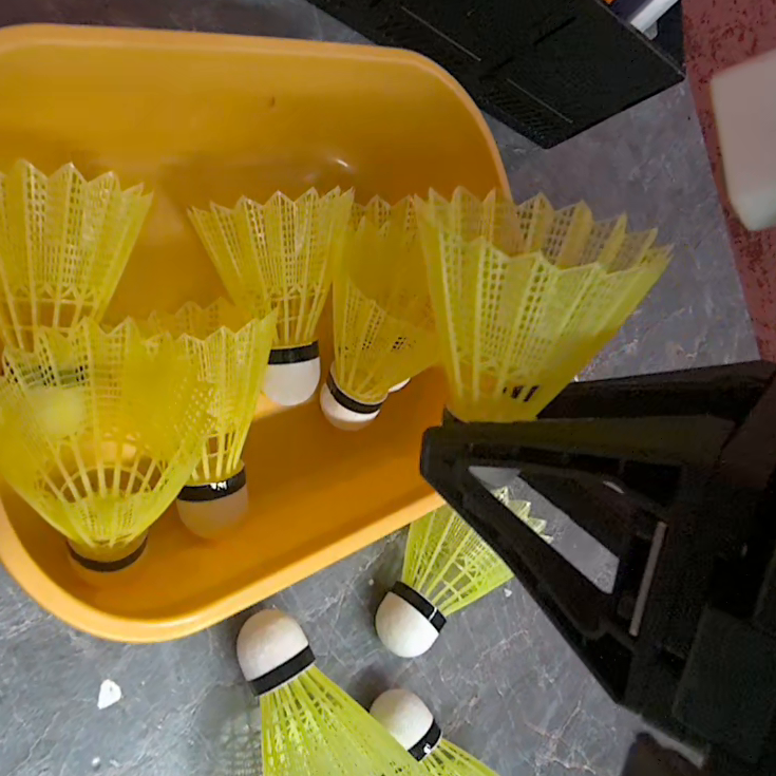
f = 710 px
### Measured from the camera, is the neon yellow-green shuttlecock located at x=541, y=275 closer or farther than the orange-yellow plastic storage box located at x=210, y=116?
closer

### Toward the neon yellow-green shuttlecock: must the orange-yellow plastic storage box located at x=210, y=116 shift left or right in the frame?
right

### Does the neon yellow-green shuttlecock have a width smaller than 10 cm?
Yes.

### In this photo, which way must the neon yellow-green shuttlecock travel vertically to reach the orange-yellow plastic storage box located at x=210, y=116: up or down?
up

